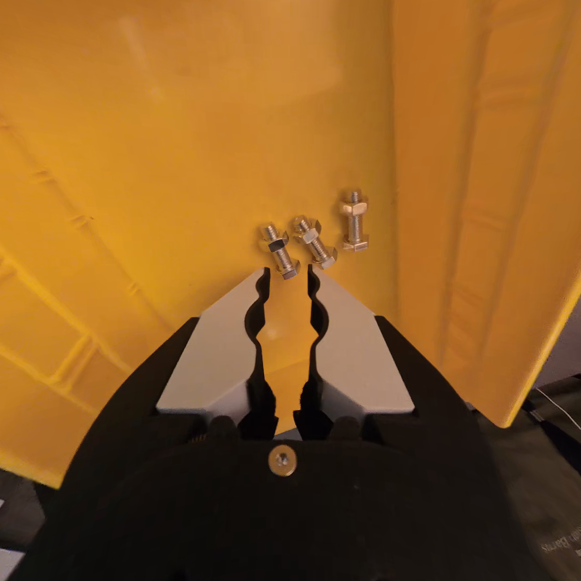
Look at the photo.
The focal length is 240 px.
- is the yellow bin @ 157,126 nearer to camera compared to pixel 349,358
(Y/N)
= N.
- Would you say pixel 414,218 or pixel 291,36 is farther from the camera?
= pixel 414,218
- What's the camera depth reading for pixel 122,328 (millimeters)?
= 140
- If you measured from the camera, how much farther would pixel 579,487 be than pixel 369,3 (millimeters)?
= 180
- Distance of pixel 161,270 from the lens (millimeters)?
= 160
